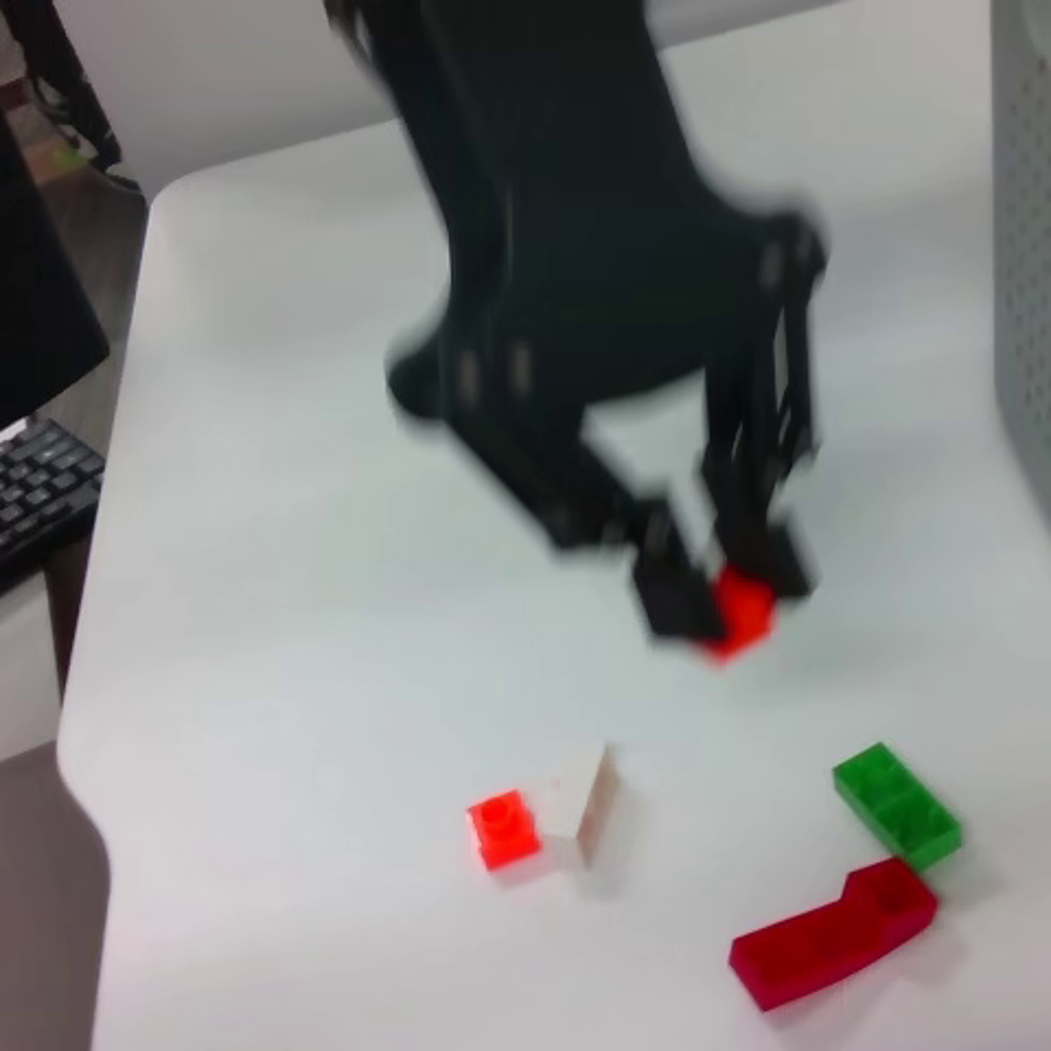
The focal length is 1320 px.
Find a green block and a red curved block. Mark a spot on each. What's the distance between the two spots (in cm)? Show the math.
Green block: at (883, 793), depth: about 33.1 cm
Red curved block: at (791, 957), depth: about 30.5 cm
Gap in the image plane: about 4.2 cm
Depth gap = 33.1 - 30.5 = 2.6 cm
Distance = sqrt(gap in the image plane^2 + depth gap^2) = sqrt(4.2^2 + 2.6^2) = 4.9 cm
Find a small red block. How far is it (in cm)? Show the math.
Location: (504, 826)
Edge pixels: (492, 800), (514, 859)
Apparent size = sqrt((514 - 492)^2 + (859 - 800)^2) = 63 px
True size: about 1.7 cm
Depth = focal length * true size / apparent size = 1320 * 1.7 / 63 = 35.6 cm
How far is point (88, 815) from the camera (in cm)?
39.6
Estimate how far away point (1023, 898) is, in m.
0.314
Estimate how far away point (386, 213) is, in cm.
62.6
